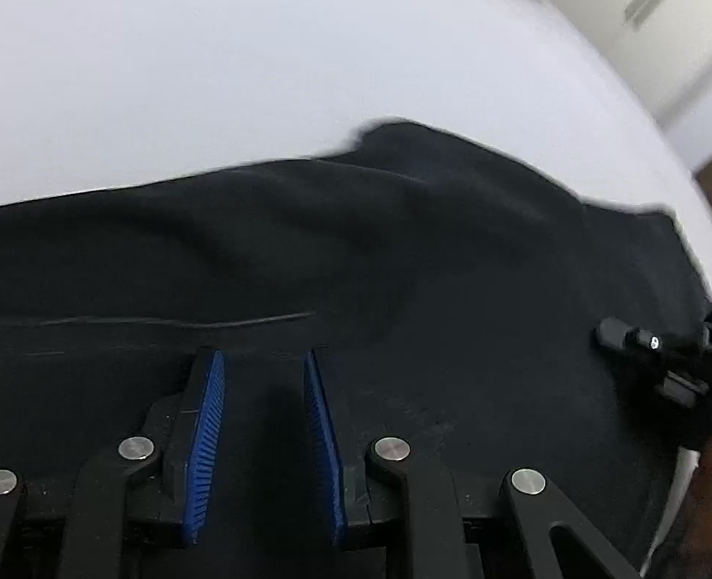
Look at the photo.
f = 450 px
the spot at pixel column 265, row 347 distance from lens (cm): 12.9
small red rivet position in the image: no small red rivet in this image
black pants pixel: column 129, row 288
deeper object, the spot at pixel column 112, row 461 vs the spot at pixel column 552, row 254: spot at pixel column 552, row 254
